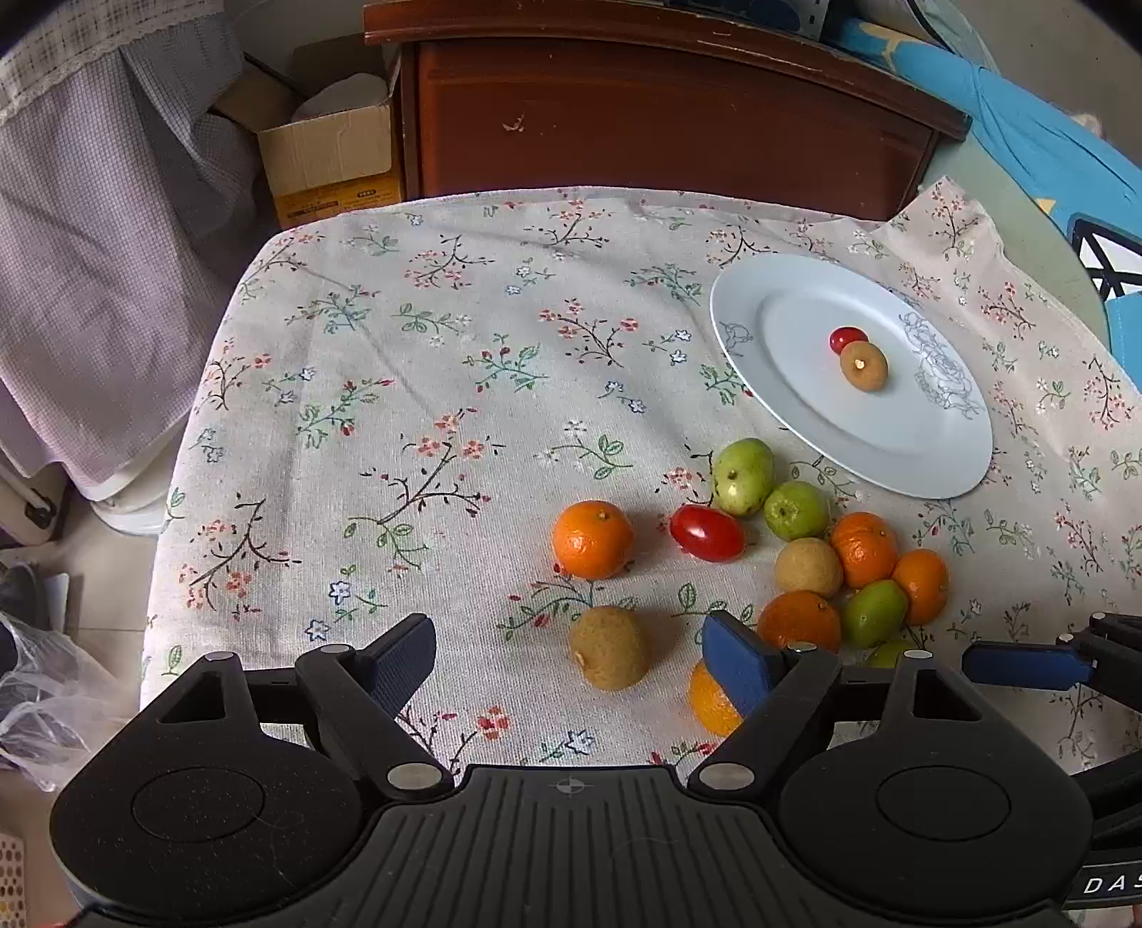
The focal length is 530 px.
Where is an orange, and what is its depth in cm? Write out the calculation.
Pixel: (592, 536)
Opposite edges: (553, 527), (629, 551)
Apparent span = √((629 - 553)² + (551 - 527)²) = 80 px
Actual span ≈ 2.9 cm
Distance = focal length · actual span / apparent span = 530 · 2.9 / 80 = 19.2 cm
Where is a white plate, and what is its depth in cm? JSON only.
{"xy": [918, 436], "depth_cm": 26.3}
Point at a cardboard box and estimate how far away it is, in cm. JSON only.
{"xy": [339, 162], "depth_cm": 37.7}
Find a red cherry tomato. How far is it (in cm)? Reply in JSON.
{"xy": [846, 333], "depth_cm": 28.0}
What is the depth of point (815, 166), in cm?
35.0
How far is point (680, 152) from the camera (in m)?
0.333
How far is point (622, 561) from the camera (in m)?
0.194
